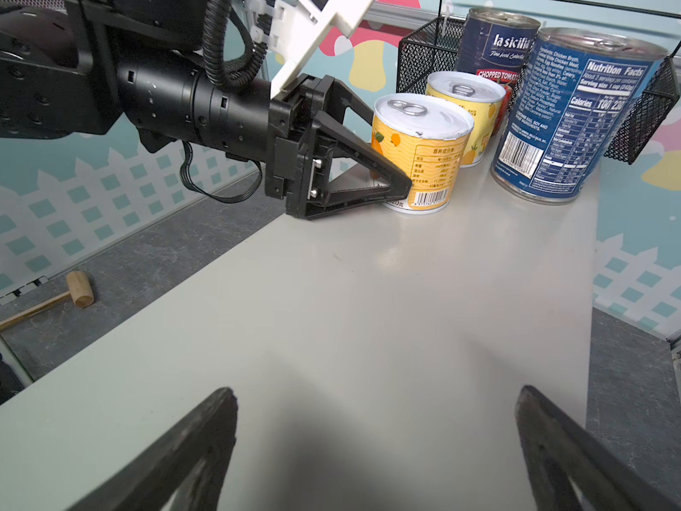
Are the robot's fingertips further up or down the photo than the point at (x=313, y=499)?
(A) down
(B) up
(B)
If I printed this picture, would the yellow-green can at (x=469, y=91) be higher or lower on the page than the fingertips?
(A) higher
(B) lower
(A)
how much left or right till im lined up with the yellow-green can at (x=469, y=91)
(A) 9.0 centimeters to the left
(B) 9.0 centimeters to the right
(B)
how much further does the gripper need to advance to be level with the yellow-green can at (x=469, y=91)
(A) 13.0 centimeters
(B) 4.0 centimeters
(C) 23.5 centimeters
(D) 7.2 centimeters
(C)
